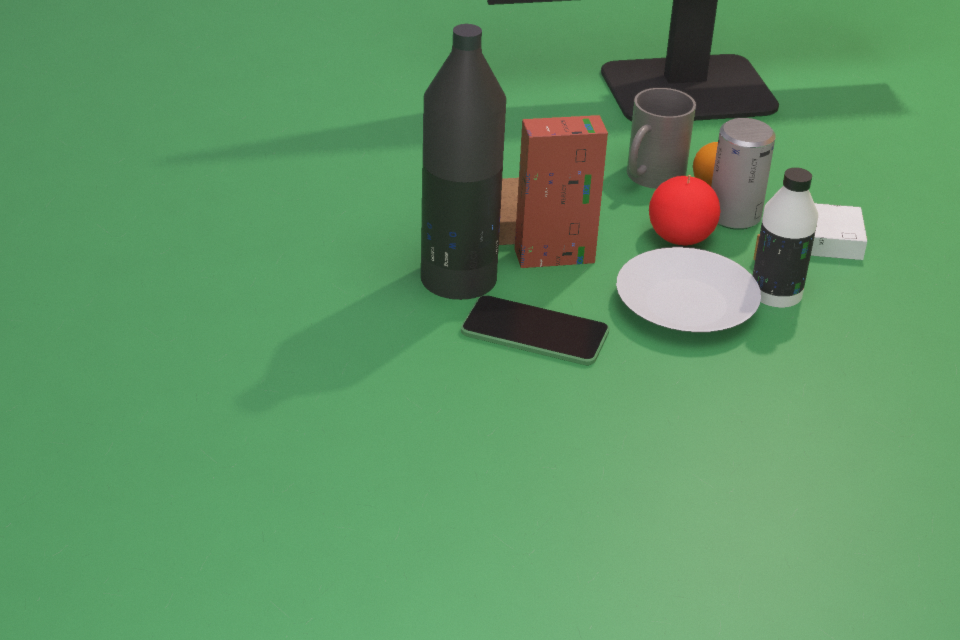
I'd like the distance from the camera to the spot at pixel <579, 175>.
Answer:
Approximately 1.72 m.
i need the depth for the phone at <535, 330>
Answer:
1.67 m, roughly.
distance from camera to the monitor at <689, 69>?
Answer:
The camera is 2.13 m from the monitor at <689, 69>.
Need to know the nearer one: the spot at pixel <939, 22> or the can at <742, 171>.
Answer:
The can at <742, 171>, by the look of it.
